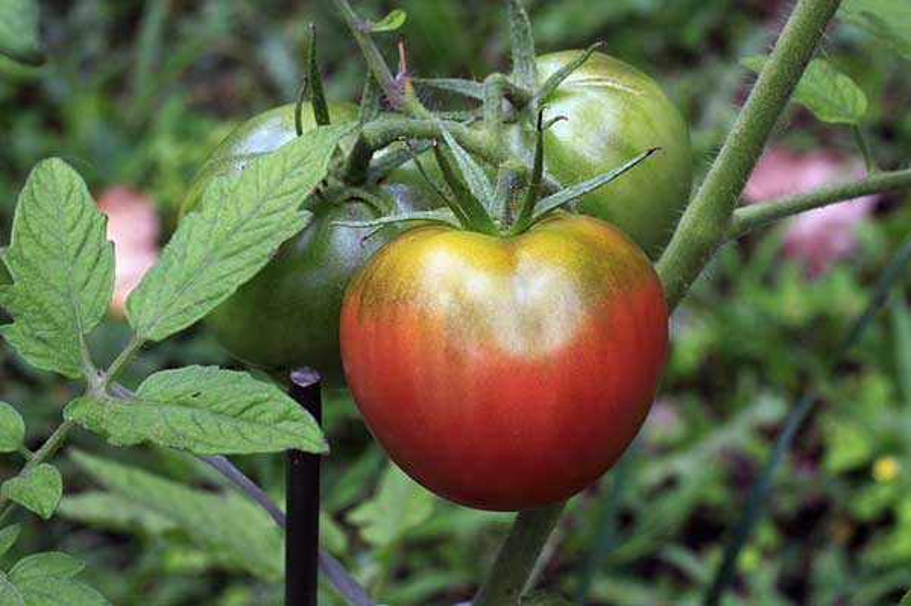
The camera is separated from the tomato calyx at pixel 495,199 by 473 mm.
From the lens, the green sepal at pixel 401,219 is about 469 mm away.
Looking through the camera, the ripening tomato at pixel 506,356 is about 450 mm away.
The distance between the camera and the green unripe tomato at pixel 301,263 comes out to 515 mm.
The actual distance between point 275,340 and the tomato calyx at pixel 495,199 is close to 80 mm.
